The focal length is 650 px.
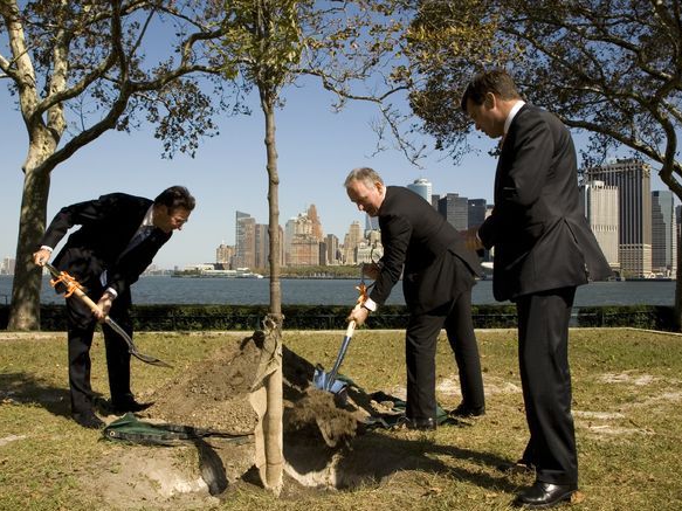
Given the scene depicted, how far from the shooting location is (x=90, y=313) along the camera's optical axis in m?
5.59

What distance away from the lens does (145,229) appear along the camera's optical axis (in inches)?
230

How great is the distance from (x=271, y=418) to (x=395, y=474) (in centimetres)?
87

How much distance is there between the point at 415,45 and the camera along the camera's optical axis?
1084cm

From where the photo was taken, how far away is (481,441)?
4973 millimetres

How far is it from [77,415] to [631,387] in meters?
6.07

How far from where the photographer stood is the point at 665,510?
11.4ft

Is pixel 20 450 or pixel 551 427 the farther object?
pixel 20 450

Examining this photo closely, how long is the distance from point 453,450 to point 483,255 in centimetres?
151

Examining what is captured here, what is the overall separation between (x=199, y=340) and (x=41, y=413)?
22.6 feet

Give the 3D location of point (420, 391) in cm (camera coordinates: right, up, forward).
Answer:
(63, -107, 517)

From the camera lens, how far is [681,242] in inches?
678

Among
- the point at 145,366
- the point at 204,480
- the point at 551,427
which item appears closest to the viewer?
the point at 551,427

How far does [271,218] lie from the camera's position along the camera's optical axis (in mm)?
4644

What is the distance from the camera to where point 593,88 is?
16581 millimetres

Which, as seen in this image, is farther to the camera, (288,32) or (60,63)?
(60,63)

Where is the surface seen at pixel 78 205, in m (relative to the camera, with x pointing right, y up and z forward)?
(-2.24, 0.43, 5.62)

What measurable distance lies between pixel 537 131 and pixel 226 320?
13.6 metres

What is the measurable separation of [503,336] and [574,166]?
10985 mm

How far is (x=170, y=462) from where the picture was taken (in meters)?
4.43

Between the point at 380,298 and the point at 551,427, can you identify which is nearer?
the point at 551,427

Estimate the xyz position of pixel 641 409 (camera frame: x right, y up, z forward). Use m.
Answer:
(2.95, -1.52, 6.37)

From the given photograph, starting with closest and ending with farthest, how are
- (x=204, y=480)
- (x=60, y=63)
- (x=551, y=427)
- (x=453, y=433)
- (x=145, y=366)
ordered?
(x=551, y=427) < (x=204, y=480) < (x=453, y=433) < (x=145, y=366) < (x=60, y=63)
